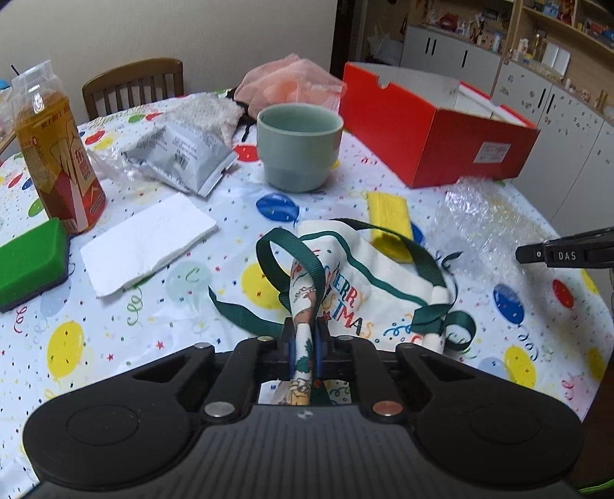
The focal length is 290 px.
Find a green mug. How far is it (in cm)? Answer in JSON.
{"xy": [299, 147], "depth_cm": 24.8}
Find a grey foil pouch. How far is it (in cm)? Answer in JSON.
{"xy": [180, 157], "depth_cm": 27.5}
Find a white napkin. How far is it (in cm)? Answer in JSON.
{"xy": [150, 241], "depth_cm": 23.5}
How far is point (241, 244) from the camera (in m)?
0.245
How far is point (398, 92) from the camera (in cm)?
29.1
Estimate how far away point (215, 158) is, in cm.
29.3
